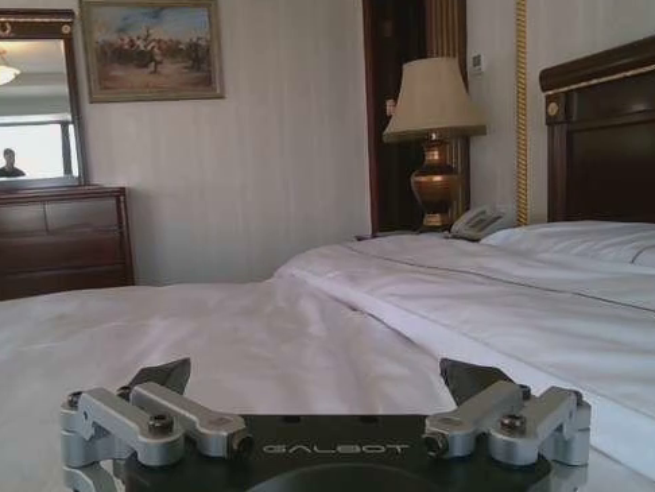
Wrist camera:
(1) 2m: is pixel 170,182 farther than that from the camera?
Solution: yep
(2) How far away from the viewer does pixel 256,181 sit?
Solution: 3.4m
(3) Of pixel 124,289 and pixel 217,193, which is a longer way from the camera?
Solution: pixel 217,193
(4) Compared with pixel 159,93, is pixel 558,18 farther from the camera?
Solution: nope
(5) Could you estimate how far pixel 22,364 is from the camera?
Solution: 0.7m
